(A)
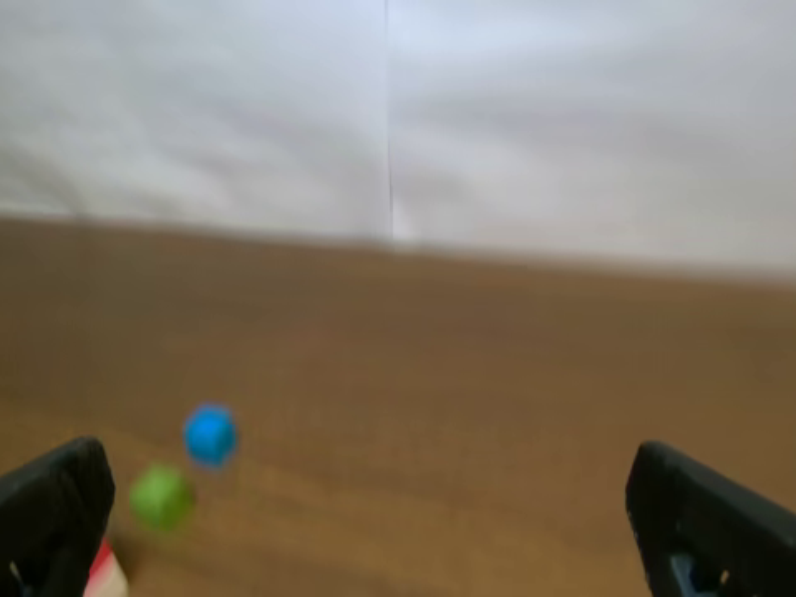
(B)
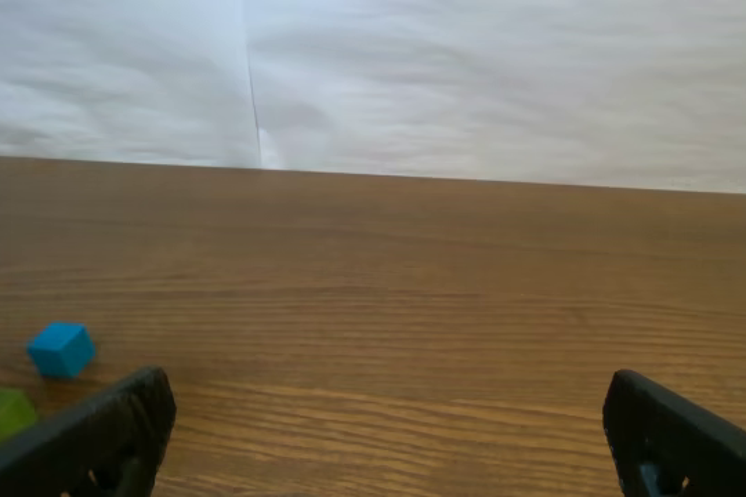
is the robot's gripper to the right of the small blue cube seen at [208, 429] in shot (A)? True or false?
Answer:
true
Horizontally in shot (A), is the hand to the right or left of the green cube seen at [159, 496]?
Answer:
right
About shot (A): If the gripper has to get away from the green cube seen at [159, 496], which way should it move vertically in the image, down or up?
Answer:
up
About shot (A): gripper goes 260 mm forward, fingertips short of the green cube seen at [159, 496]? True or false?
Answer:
false
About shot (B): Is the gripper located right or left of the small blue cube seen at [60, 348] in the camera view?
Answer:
right
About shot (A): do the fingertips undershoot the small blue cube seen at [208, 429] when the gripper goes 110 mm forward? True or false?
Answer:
true
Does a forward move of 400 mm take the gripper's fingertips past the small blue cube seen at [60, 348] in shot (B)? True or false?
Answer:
true
